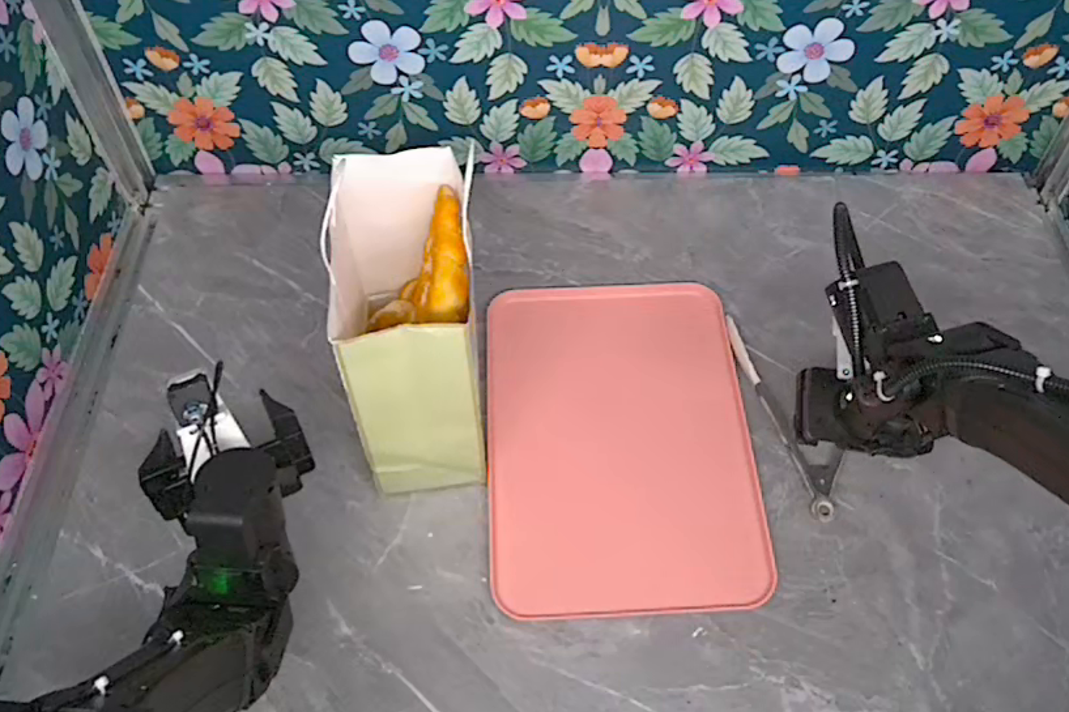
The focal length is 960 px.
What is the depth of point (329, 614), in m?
0.894
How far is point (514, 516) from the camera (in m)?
0.944
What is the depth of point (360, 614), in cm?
89.7
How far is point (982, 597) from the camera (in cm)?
89.7
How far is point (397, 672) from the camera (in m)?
0.859
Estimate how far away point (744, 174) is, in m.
1.247
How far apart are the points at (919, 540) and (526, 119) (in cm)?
65.7
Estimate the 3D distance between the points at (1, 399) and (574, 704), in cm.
65.8
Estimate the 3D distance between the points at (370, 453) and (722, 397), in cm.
37.7
